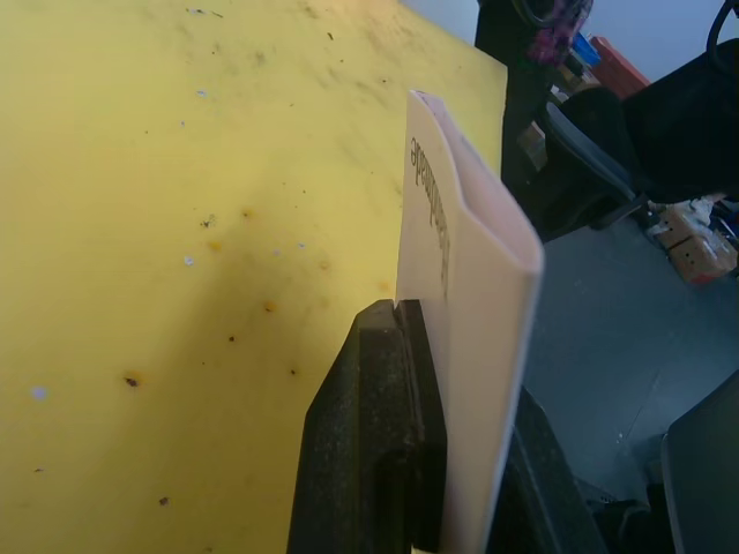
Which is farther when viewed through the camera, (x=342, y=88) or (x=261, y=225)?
(x=342, y=88)

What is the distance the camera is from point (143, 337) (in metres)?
0.113

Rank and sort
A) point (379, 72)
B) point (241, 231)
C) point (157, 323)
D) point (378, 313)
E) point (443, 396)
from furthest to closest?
1. point (379, 72)
2. point (241, 231)
3. point (157, 323)
4. point (378, 313)
5. point (443, 396)

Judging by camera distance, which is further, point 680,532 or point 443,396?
point 680,532

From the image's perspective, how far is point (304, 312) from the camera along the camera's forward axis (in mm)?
145

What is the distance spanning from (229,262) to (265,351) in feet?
0.098

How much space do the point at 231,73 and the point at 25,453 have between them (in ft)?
0.506

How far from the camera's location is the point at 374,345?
0.070 meters

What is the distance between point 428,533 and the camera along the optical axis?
62mm

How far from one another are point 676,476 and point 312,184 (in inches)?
7.88

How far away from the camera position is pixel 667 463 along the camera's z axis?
20.3cm

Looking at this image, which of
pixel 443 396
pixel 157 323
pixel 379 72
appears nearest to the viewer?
pixel 443 396

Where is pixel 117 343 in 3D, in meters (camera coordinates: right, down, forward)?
(-0.061, 0.016, 0.109)

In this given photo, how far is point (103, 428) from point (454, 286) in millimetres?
86

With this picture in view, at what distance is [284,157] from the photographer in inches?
7.05

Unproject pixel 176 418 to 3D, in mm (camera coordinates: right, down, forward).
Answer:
(-46, 34, 107)

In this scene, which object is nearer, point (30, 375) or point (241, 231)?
point (30, 375)

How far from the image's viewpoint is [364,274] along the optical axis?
6.67 inches

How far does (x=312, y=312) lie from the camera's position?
147 mm

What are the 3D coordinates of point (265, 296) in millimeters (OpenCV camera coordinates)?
(-32, 6, 140)

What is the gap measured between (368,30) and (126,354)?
24.5 centimetres

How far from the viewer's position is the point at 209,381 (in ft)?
0.382

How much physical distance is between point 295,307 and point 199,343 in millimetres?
33
